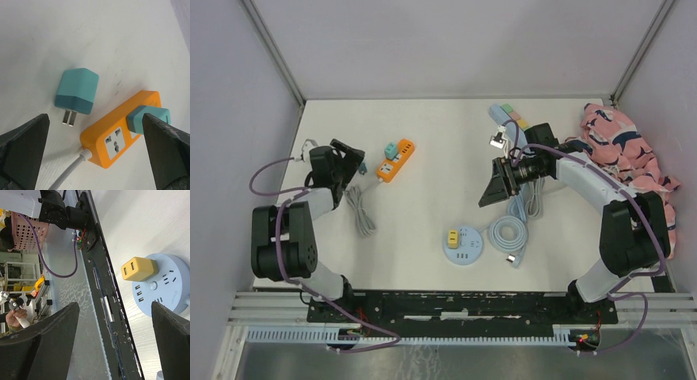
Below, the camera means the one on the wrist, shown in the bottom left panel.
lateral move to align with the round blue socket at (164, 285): right 78mm
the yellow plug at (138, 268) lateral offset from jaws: right 34mm
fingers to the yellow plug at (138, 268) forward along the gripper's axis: 96mm
